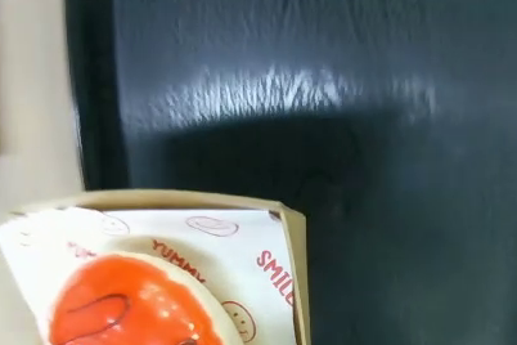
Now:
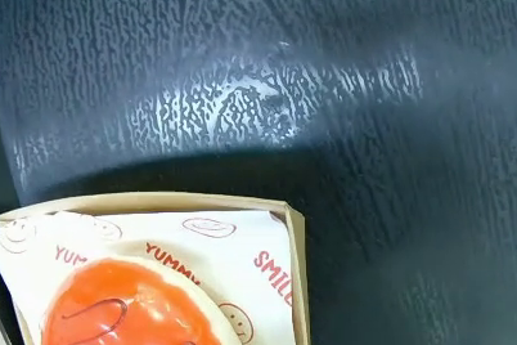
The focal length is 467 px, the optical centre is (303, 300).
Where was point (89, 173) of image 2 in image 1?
hidden
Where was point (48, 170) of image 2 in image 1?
hidden
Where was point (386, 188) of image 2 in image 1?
[400, 249]
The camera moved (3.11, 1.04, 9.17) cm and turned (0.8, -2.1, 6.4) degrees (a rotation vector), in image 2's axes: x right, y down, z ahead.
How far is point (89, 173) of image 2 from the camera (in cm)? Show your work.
In image 1: hidden, so can't triangulate
Estimated depth ≈ 17.3 cm
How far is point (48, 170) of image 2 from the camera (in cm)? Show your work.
In image 1: hidden, so can't triangulate
Estimated depth ≈ 17.3 cm
